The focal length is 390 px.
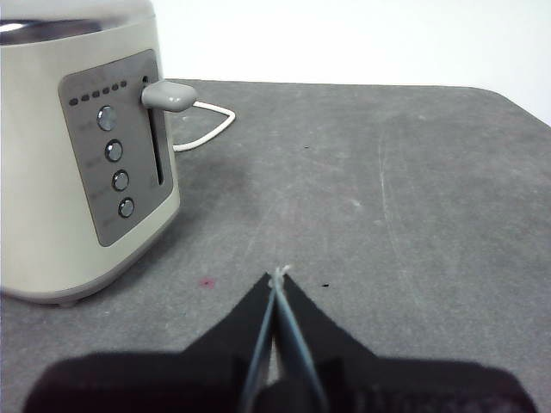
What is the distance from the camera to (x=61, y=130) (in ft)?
0.653

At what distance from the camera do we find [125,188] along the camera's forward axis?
0.251 metres

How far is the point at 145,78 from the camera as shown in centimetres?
24.5

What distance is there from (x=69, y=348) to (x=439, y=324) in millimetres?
236

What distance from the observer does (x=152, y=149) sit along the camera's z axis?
0.269 meters

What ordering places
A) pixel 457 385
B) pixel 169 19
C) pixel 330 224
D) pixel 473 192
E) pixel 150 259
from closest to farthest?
pixel 457 385 < pixel 150 259 < pixel 330 224 < pixel 473 192 < pixel 169 19

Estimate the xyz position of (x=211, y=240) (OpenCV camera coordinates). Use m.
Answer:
(-0.060, 0.030, 0.328)

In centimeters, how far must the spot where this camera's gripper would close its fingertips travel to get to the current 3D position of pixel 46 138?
14.6

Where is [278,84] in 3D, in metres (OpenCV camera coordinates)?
(-0.007, -0.222, 0.716)

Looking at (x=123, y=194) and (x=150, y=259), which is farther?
(x=150, y=259)

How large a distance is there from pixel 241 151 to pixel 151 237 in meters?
0.212

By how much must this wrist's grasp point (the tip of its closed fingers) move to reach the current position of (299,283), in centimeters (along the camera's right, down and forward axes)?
(1.3, 3.2, 15.5)

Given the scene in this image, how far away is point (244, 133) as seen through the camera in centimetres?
52.0

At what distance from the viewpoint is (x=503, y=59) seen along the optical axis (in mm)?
692

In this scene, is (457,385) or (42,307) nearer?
(457,385)

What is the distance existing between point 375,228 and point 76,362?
1.030 feet

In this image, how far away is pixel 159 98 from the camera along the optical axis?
0.241 m

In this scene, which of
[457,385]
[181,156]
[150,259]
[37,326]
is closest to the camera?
[457,385]

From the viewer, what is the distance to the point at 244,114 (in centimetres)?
58.3

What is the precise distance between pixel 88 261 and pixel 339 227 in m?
0.203

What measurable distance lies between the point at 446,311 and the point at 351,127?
13.10 inches

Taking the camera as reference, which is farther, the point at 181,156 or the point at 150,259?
the point at 181,156

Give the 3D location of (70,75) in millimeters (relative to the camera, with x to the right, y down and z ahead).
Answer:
(-106, -65, 194)

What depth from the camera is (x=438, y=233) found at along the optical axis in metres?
0.345

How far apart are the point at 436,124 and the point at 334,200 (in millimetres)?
274

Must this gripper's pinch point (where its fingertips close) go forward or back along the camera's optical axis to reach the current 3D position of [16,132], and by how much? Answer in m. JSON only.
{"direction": "forward", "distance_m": 0.053}

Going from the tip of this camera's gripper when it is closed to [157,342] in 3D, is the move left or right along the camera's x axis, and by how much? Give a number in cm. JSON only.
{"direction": "left", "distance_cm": 7.8}
